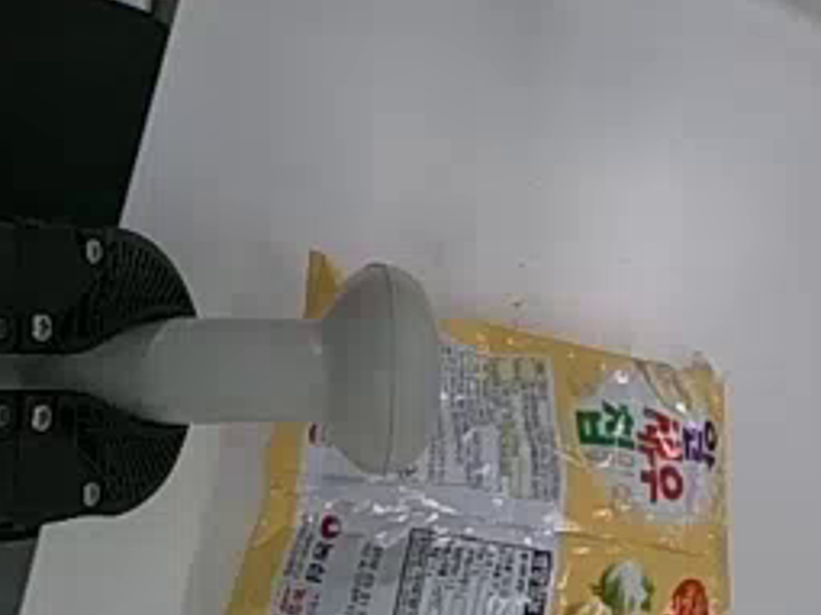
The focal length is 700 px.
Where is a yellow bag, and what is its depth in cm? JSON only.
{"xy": [513, 571], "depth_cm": 28.6}
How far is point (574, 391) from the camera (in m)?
0.323
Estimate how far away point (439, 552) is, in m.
0.280
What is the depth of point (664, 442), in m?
0.326
